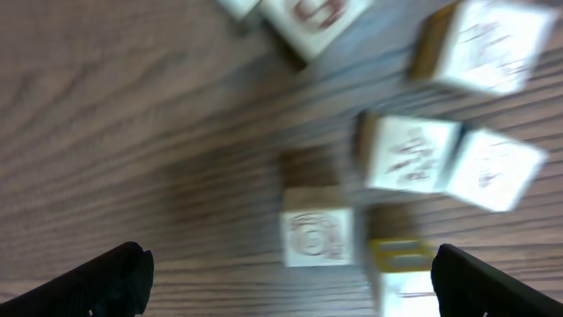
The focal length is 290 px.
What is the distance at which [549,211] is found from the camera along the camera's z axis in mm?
150

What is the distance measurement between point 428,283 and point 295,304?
8.1 centimetres

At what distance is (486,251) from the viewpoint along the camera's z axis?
0.158 meters

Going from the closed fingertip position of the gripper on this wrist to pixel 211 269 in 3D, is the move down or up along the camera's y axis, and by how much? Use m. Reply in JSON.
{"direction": "down", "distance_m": 0.033}

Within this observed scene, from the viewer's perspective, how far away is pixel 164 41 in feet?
0.457

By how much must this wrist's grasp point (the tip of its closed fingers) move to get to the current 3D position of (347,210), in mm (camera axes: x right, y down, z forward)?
(29, -12, 29)

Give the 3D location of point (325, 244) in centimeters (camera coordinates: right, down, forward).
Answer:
(1.9, 3.8, 12.9)

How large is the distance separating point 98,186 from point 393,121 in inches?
6.31

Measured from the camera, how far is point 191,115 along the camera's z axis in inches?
5.84

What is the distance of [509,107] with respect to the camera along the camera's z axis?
137 mm

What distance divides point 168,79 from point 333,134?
0.088m

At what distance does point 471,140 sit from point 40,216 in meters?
0.233

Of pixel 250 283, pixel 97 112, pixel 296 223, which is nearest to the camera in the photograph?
pixel 296 223

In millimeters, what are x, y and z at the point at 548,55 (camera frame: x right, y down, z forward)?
(122, -48, 130)

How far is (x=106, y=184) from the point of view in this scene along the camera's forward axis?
0.162m

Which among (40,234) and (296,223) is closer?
(296,223)

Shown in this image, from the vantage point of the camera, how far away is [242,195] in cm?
15.8

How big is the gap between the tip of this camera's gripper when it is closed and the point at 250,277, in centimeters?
8.8

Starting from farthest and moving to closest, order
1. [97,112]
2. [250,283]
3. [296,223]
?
1. [250,283]
2. [97,112]
3. [296,223]

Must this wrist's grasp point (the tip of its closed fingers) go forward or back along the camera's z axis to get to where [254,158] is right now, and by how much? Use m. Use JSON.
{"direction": "forward", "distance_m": 0.057}

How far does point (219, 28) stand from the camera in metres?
0.136

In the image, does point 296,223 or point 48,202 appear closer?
point 296,223

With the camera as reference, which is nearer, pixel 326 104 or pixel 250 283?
pixel 326 104

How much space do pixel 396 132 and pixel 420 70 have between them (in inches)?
1.45

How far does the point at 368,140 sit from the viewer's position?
13.0 centimetres

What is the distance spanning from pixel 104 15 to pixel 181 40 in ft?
0.130

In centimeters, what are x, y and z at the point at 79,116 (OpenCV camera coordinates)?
(-10.9, -2.3, 15.2)
